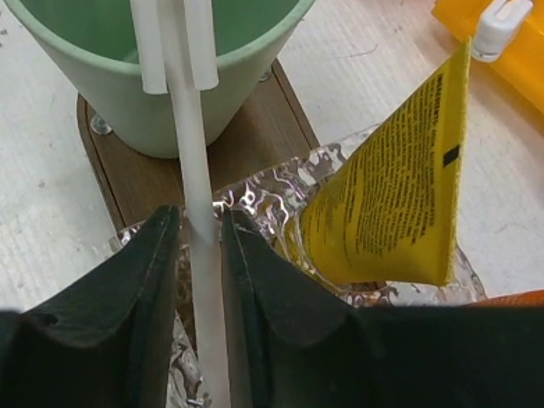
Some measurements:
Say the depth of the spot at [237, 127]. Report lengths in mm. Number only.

254

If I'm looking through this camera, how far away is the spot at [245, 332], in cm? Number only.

8.2

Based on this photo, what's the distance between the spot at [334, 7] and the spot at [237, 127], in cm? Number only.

10.2

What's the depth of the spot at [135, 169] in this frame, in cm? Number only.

24.3

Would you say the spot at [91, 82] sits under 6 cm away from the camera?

no

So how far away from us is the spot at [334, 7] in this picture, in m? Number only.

0.302

